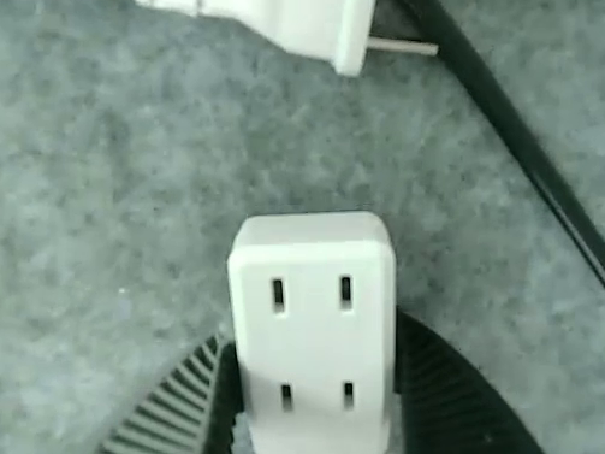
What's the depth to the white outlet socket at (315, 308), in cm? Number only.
9.6
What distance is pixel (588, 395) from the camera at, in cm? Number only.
13.3
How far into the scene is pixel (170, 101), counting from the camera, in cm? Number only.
10.5
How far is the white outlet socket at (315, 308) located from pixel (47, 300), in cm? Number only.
6.2
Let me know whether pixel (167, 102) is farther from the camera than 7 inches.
No
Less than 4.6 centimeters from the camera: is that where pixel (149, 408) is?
No
